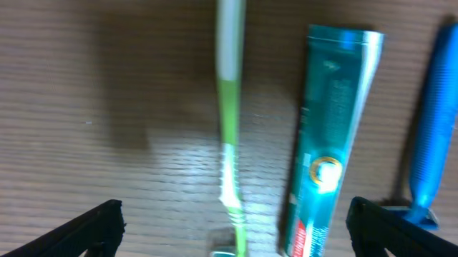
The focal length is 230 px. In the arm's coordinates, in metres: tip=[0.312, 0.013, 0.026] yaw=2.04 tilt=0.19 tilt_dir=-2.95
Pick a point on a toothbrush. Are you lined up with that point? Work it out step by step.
Toothbrush: at (229, 143)
Where the gripper would land: (225, 174)
Offset right in the image ≈ 0.001 m
Offset up in the image ≈ 0.018 m
Image right, in the arm's axes = (cos(yaw), sin(yaw)) = (cos(2.04), sin(2.04)) = (-0.452, 0.892)
Image up, in the arm's axes = (-sin(yaw), cos(yaw)) = (-0.892, -0.452)
Move = offset right × image right + offset up × image up = 0.001 × (-0.452, 0.892) + 0.018 × (-0.892, -0.452) = (-0.017, -0.007) m
New position = tip + move = (0.312, 0.013) + (-0.017, -0.007) = (0.295, 0.006) m
Distance to move = √((-0.017)² + (-0.007)²) = 0.018 m
Lined up (within 0.02 m)? 0.018 < 0.02, so yes
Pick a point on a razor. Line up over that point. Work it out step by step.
Razor: at (433, 128)
Where the gripper would land: (225, 174)
Offset right in the image ≈ 0.107 m
Offset up in the image ≈ 0.027 m
Image right, in the arm's axes = (cos(yaw), sin(yaw)) = (cos(2.04), sin(2.04)) = (-0.452, 0.892)
Image up, in the arm's axes = (-sin(yaw), cos(yaw)) = (-0.892, -0.452)
Move = offset right × image right + offset up × image up = 0.107 × (-0.452, 0.892) + 0.027 × (-0.892, -0.452) = (-0.072, 0.083) m
New position = tip + move = (0.312, 0.013) + (-0.072, 0.083) = (0.240, 0.096) m
Distance to move = √((-0.072)² + 0.083²) = 0.110 m
Lined up before moving (within 0.02 m)? 0.110 ≥ 0.02, so no
